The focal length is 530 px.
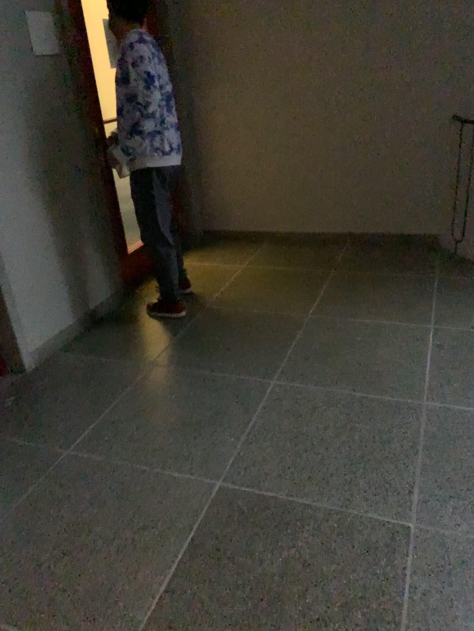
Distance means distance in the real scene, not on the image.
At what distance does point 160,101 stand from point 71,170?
26.0 inches

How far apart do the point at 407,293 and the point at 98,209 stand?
2.00 meters

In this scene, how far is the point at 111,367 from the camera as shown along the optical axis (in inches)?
108

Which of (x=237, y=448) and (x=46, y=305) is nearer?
(x=237, y=448)

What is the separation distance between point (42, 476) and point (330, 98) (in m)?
3.20

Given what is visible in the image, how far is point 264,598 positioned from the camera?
149cm

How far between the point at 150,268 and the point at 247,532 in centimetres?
244

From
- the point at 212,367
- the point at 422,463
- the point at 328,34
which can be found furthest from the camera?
the point at 328,34

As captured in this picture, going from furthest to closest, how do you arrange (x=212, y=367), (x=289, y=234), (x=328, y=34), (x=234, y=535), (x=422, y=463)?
(x=289, y=234) > (x=328, y=34) > (x=212, y=367) > (x=422, y=463) > (x=234, y=535)

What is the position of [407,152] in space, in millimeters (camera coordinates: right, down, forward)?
(1251, -1138, 3848)

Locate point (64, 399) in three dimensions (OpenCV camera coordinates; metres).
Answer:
(-0.82, 0.43, 2.51)

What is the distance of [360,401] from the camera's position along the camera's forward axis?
7.55 ft

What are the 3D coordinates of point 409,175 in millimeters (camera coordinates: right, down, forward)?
(1290, -992, 3912)

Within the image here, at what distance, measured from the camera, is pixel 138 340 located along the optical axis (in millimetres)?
3010

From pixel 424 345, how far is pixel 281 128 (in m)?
2.20

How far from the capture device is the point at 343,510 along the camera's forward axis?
1.75 m

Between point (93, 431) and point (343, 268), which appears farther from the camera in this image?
point (343, 268)

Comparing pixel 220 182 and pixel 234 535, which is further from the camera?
pixel 220 182

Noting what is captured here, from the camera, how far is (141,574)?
62.8 inches

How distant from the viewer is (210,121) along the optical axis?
4266 millimetres

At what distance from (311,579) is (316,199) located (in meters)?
3.21

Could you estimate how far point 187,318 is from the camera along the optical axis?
10.5 ft

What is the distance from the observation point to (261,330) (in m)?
2.99
